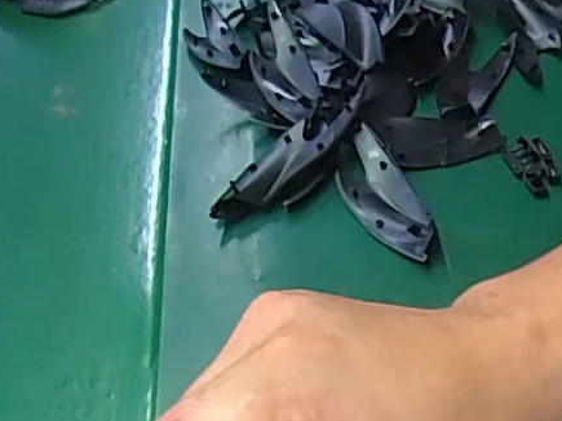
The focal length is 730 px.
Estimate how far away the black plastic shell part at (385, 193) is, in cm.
38.5
